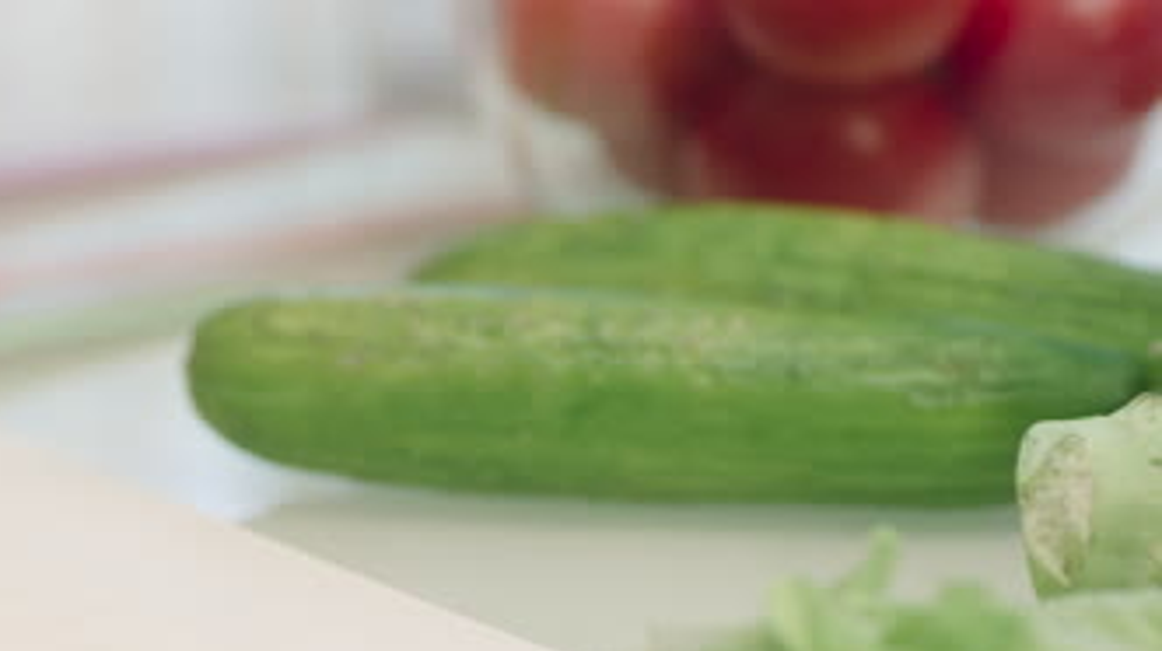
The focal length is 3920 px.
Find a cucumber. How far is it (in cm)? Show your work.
Location: (638, 397)
Edge pixels: (190, 376), (1121, 404)
Apparent size = sqrt((1121 - 190)^2 + (404 - 376)^2) = 931 px
Real size: about 18.0 cm
Depth = focal length * real size / apparent size = 3920 * 18.0 / 931 = 75.8 cm
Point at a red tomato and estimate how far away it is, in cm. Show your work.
Location: (834, 148)
Edge pixels: (691, 138), (978, 159)
Apparent size = sqrt((978 - 691)^2 + (159 - 138)^2) = 288 px
Real size: about 6.7 cm
Depth = focal length * real size / apparent size = 3920 * 6.7 / 288 = 91.2 cm
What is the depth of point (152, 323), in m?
0.95
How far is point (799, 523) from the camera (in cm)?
77.0
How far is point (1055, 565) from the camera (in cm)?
66.2
